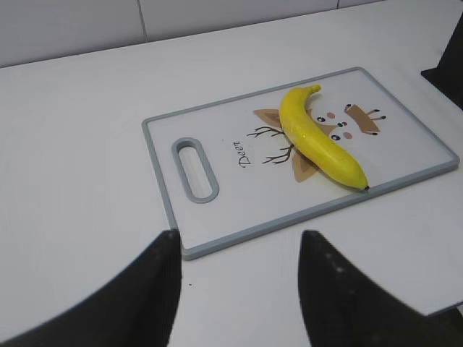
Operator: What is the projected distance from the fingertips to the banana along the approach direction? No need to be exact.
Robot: ~28 cm
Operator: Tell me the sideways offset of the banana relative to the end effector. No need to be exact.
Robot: right: 11 cm
